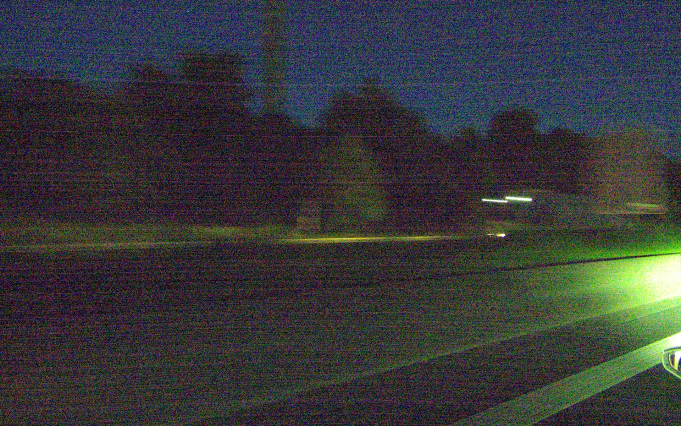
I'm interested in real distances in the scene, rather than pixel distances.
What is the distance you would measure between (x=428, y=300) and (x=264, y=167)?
91.6 ft

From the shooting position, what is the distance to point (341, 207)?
27.7 meters

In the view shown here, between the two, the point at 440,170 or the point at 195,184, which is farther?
the point at 440,170

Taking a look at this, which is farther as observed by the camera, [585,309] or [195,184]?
[195,184]

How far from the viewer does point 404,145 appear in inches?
1335

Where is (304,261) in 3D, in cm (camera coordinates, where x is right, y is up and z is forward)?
(-39, -45, 353)

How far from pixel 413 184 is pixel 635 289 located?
28.4 m

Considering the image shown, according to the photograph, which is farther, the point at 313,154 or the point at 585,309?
the point at 313,154

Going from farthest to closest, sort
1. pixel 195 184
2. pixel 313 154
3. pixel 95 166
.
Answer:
pixel 313 154
pixel 195 184
pixel 95 166

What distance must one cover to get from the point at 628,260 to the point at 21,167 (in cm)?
2927

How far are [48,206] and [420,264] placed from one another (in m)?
24.9

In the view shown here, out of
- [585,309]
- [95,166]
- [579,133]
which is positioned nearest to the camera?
[585,309]

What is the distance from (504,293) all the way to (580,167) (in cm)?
6813

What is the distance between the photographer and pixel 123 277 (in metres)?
3.21

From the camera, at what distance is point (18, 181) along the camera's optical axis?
21740 mm

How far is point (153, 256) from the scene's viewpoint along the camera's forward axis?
356 cm

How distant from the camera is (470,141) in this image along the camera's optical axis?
4597cm

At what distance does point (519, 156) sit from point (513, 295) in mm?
51573

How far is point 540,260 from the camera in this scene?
17.6 ft

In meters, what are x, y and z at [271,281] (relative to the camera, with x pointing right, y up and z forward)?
(-0.68, -0.60, 3.33)

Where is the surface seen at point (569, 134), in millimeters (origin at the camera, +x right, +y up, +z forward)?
(41419, 14206, 63763)

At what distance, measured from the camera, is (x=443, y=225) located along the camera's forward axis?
35.1m

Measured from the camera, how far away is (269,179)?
28.8m
